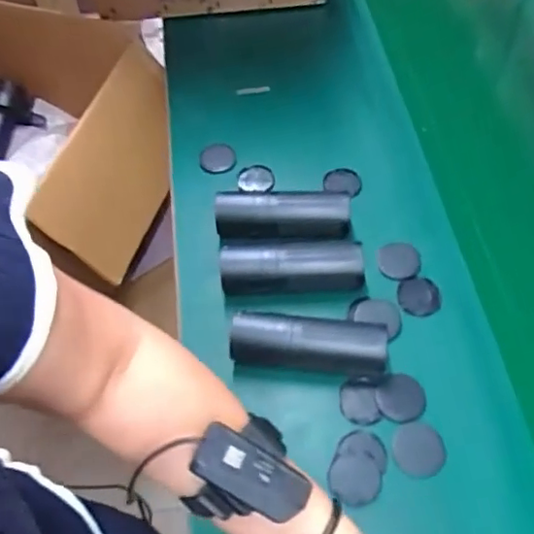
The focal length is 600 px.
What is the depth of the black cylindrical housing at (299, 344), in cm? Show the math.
Edge pixels: (229, 336), (388, 352)
True span ≈ 17.1 cm
Span in the image = √((388 - 229)² + (352 - 336)²) = 160 px
Distance = focal length × true span / span in the image = 600 × 17.1 / 160 = 64.1 cm
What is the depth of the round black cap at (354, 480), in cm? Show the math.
Edge pixels: (327, 480), (382, 480)
True span ≈ 5.3 cm
Span in the image = 382 - 327 = 55 px
Distance = focal length × true span / span in the image = 600 × 5.3 / 55 = 57.8 cm
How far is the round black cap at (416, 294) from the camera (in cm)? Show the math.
Edge pixels: (397, 297), (441, 297)
True span ≈ 5.0 cm
Span in the image = 441 - 397 = 44 px
Distance = focal length × true span / span in the image = 600 × 5.0 / 44 = 68.2 cm
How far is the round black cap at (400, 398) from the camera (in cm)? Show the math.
Edge pixels: (375, 397), (426, 397)
True span ≈ 5.3 cm
Span in the image = 426 - 375 = 51 px
Distance = focal length × true span / span in the image = 600 × 5.3 / 51 = 62.4 cm
